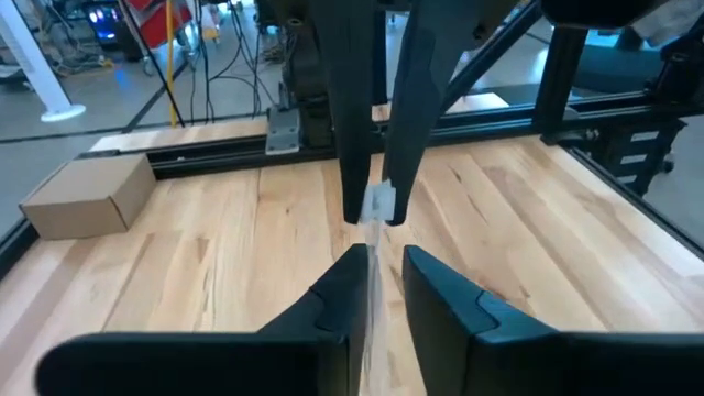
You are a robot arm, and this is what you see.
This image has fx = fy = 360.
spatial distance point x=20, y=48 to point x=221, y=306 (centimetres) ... 316.8
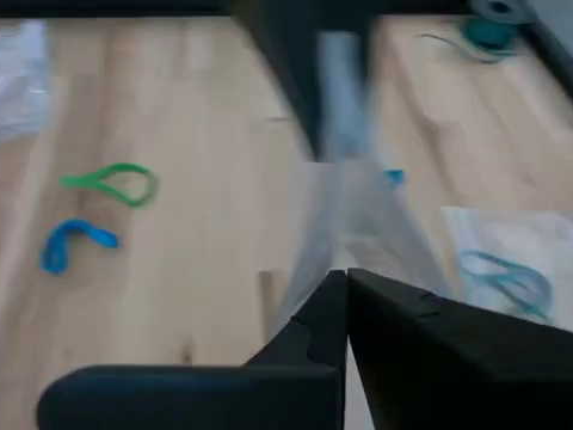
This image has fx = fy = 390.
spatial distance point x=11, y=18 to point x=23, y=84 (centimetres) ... 11.2
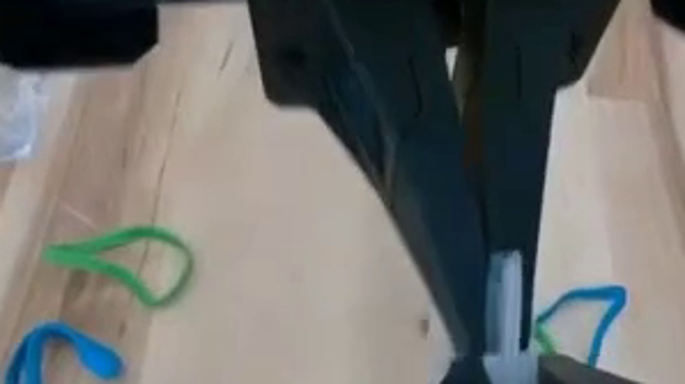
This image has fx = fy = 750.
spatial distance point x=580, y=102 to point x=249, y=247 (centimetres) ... 20.2
